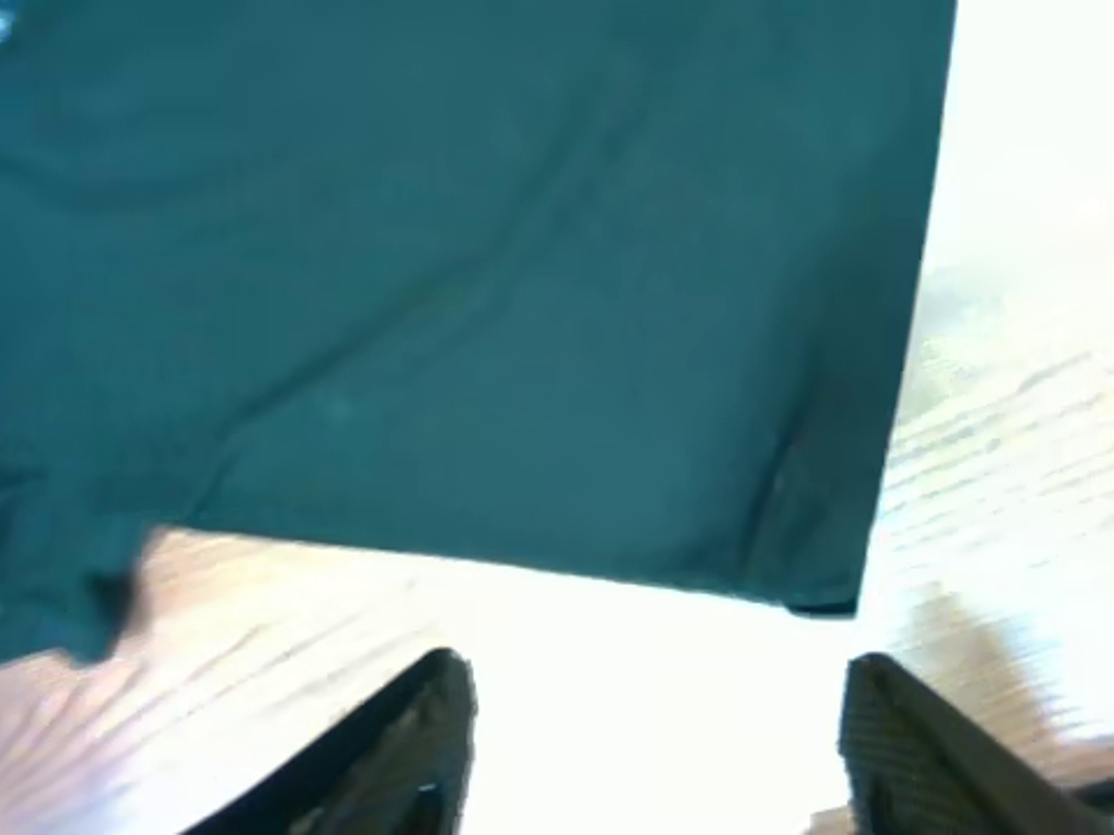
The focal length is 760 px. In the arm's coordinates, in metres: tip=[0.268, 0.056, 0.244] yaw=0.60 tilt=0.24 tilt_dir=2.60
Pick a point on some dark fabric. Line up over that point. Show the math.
Dark fabric: at (411, 277)
Going straight down, the gripper lands at: (715, 374)
Offset right in the picture ~ -0.143 m
Offset up in the picture ~ 0.042 m
Picture right, in the arm's axes = (cos(yaw), sin(yaw)) = (cos(0.60), sin(0.60)) = (0.825, 0.565)
Picture up, in the arm's axes = (-sin(yaw), cos(yaw)) = (-0.565, 0.825)
Move = offset right * picture right + offset up * picture up = -0.143 * (0.825, 0.565) + 0.042 * (-0.565, 0.825) = (-0.142, -0.046) m
New position = tip + move = (0.268, 0.056) + (-0.142, -0.046) = (0.126, 0.010) m
Length of the move = sqrt((-0.142)**2 + (-0.046)**2) = 0.149 m
Lined up already (within 0.02 m)? 0.149 >= 0.02, so no
